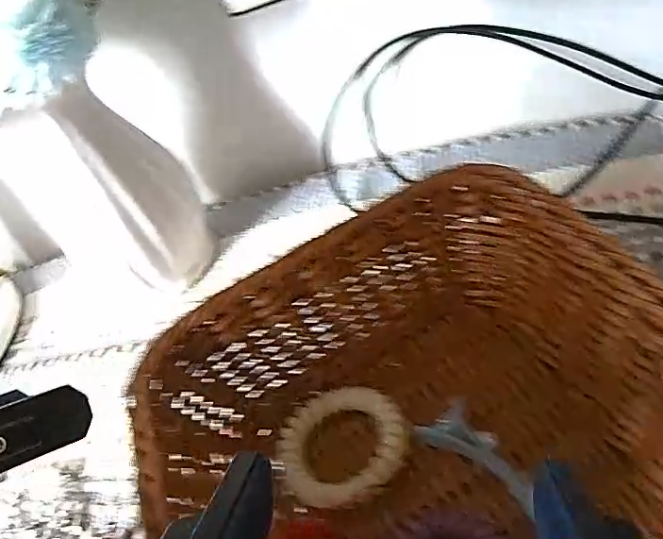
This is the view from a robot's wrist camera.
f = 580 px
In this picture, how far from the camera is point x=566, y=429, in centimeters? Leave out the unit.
19.7

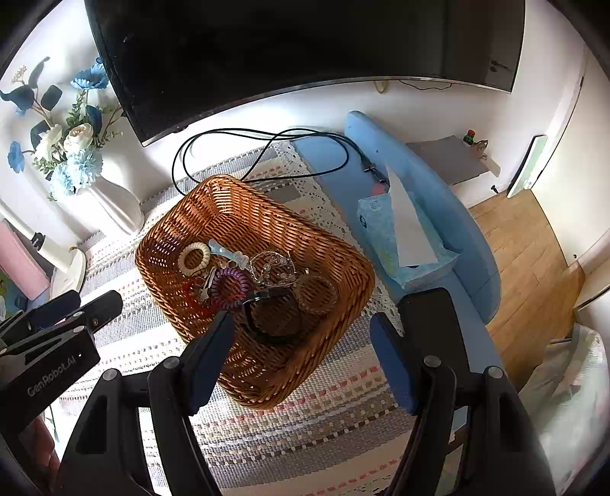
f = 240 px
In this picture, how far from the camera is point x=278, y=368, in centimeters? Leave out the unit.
23.7

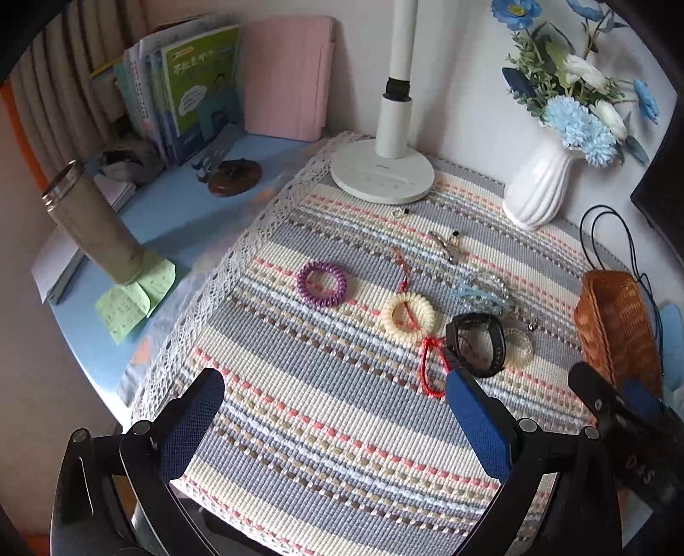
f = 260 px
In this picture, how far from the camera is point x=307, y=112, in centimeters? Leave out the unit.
38.5

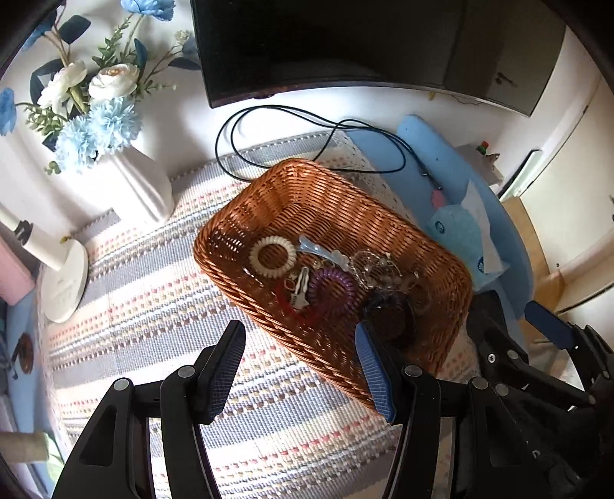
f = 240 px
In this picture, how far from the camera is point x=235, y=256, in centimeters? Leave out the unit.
28.2

